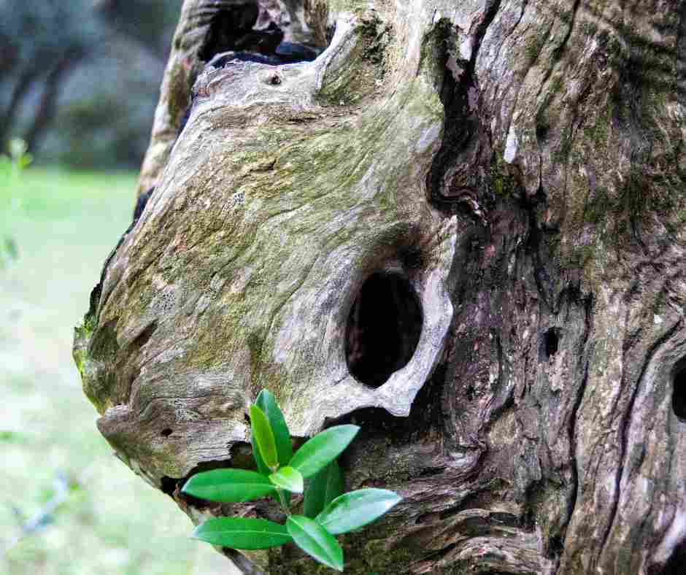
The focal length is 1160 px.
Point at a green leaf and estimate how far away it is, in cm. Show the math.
Location: (241, 533)
Endpoints: (194, 530), (290, 535)
Size in the image = √((290 − 194)² + (535 − 530)²) = 96 px
True size ≈ 4.1 cm
Distance = focal length × true size / size in the image = 1160 × 4.1 / 96 = 49.5 cm
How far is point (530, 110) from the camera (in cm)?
58.0
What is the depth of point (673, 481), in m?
0.537
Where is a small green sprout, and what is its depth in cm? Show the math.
Location: (287, 481)
Endpoints: (186, 481), (398, 501)
Size in the image = √((398 − 186)² + (501 − 481)²) = 213 px
True size ≈ 9.1 cm
Distance = focal length × true size / size in the image = 1160 × 9.1 / 213 = 49.6 cm
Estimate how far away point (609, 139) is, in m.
0.575
